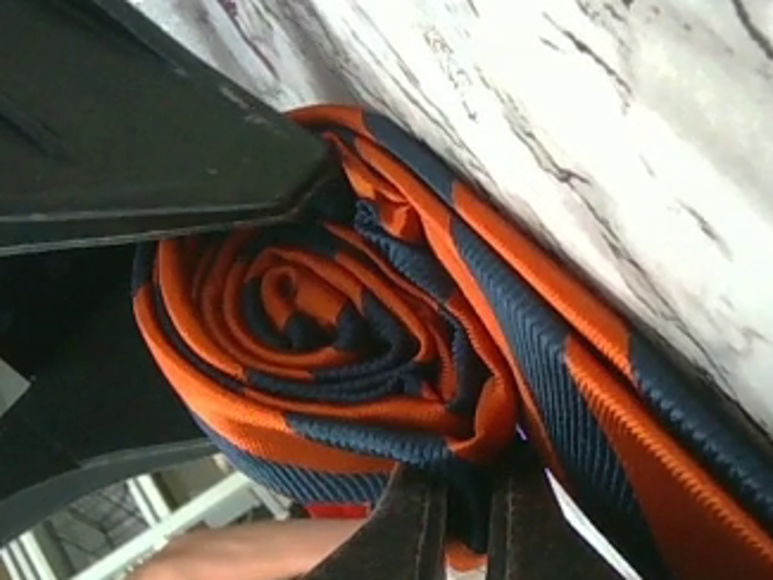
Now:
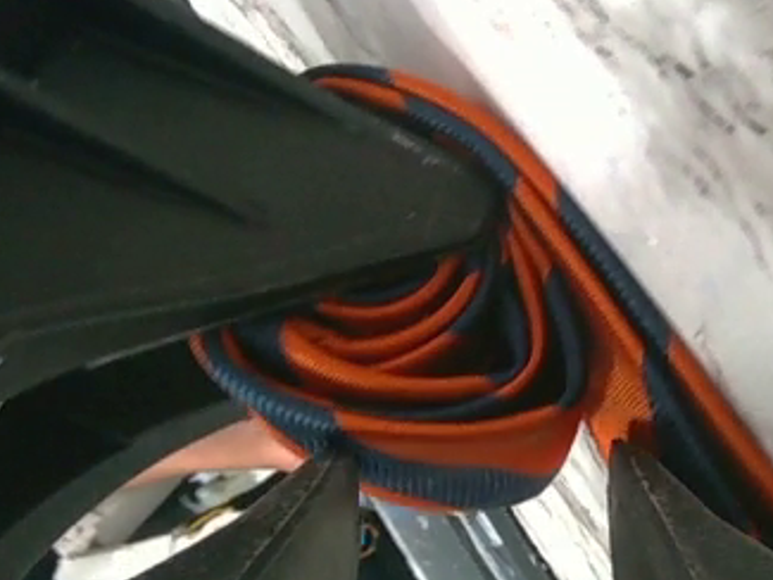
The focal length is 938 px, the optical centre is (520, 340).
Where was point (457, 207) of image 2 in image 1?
moved
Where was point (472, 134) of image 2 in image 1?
moved
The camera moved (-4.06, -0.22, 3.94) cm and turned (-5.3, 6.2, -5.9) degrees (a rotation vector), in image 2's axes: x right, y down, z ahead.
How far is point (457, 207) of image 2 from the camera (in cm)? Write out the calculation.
Same point in image 1: it moved, so can't triangulate
Depth ≈ 14.5 cm
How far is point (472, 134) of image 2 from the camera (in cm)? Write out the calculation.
Same point in image 1: it moved, so can't triangulate
Depth ≈ 14.7 cm
